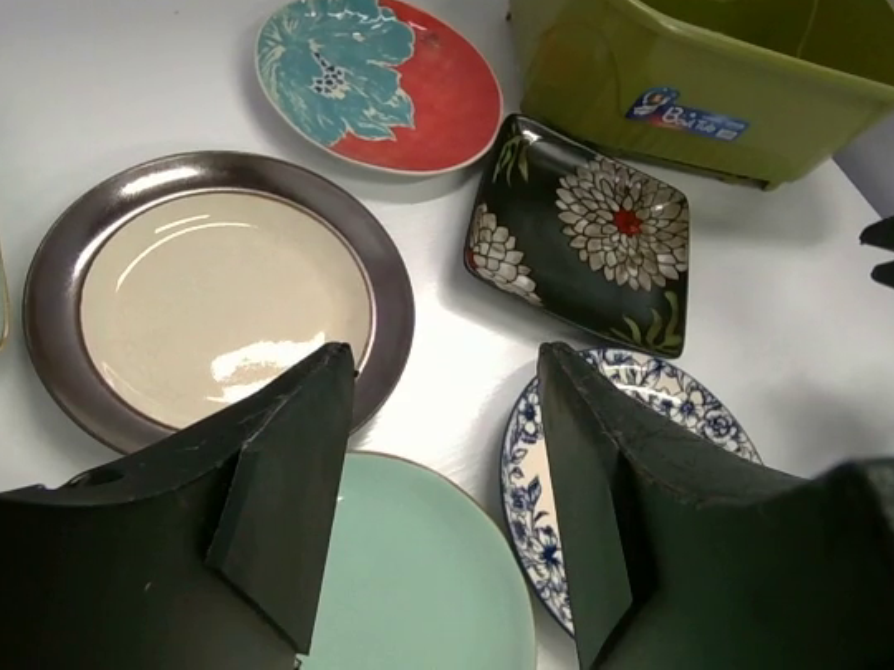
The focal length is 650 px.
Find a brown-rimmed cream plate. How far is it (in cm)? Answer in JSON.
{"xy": [201, 272], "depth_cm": 41.5}
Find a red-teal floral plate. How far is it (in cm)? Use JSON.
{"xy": [366, 73], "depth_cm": 56.0}
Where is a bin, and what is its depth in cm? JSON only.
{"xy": [788, 32], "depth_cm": 74.6}
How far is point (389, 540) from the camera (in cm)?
36.8
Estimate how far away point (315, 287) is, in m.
0.44
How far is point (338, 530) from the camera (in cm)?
36.1
